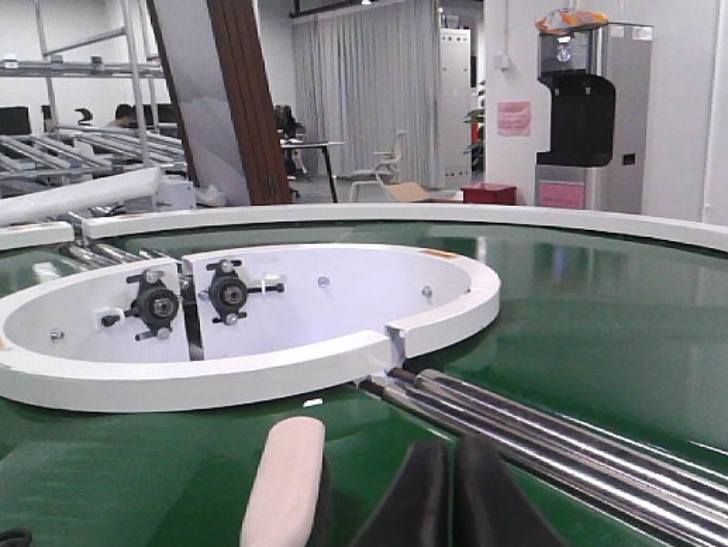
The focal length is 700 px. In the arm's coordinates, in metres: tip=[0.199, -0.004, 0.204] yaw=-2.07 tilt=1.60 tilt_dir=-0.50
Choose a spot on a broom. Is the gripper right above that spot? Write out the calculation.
Broom: pixel (275, 515)
Where the gripper would land: below the picture
Offset right in the picture ~ -0.089 m
Offset up in the picture ~ 0.205 m
Picture right, in the arm's axes = (cos(yaw), sin(yaw)) = (cos(-2.07), sin(-2.07)) = (-0.479, -0.878)
Picture up, in the arm's axes = (-sin(yaw), cos(yaw)) = (0.878, -0.479)
Move = offset right * picture right + offset up * picture up = -0.089 * (-0.479, -0.878) + 0.205 * (0.878, -0.479) = (0.223, -0.020) m
New position = tip + move = (0.199, -0.004) + (0.223, -0.020) = (0.422, -0.024) m
Length of the move = sqrt(0.223**2 + (-0.020)**2) = 0.224 m
Lined up (within 0.02 m)? 0.224 >= 0.02, so no
